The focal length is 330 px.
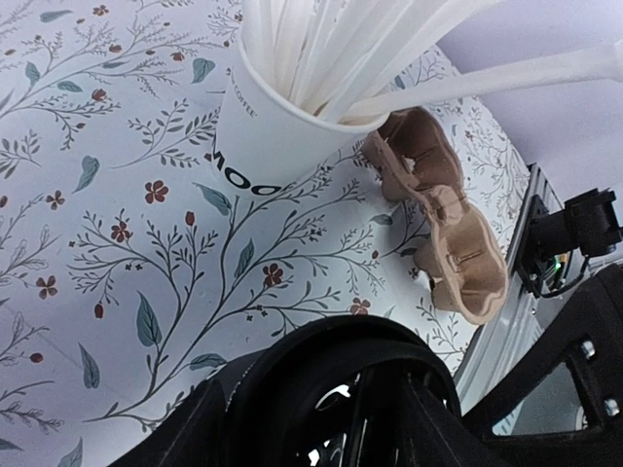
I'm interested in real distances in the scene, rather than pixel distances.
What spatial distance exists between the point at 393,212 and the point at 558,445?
24.2 centimetres

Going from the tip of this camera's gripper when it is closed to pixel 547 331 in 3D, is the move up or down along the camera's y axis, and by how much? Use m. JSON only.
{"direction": "up", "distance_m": 0.017}

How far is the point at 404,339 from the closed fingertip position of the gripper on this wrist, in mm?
35

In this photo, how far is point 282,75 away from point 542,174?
64.1 cm

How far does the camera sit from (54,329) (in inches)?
5.71

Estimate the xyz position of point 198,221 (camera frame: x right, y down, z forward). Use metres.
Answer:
(-0.072, -0.005, 0.209)

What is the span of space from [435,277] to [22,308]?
0.310m

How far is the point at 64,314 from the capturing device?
15.1 cm

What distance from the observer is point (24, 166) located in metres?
0.160

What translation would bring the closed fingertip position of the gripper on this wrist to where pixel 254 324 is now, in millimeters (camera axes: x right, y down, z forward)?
(-35, 9, 111)

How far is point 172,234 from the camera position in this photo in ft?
0.650

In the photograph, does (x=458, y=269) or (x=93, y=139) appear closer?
(x=93, y=139)

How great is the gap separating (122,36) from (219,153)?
16.1cm

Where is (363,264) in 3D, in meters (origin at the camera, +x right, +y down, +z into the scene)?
(0.044, 0.028, 0.261)

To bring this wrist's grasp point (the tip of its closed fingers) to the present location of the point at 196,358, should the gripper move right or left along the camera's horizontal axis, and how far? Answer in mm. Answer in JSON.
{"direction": "left", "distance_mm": 67}

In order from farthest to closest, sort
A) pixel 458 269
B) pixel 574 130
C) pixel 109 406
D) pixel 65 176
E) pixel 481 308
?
pixel 574 130
pixel 458 269
pixel 481 308
pixel 65 176
pixel 109 406

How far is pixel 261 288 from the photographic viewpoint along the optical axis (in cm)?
21.5

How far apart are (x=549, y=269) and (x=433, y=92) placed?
44.5cm

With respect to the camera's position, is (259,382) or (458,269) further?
(458,269)

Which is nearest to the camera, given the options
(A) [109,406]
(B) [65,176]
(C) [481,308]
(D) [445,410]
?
(D) [445,410]

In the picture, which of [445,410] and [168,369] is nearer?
[445,410]

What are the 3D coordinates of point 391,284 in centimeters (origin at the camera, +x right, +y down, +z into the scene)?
(6.9, 4.6, 26.8)

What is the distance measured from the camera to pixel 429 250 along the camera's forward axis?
0.863 feet

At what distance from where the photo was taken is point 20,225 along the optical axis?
150 millimetres

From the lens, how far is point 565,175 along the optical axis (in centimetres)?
53.0

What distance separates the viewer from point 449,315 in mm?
289

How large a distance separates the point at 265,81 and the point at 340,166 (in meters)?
0.157
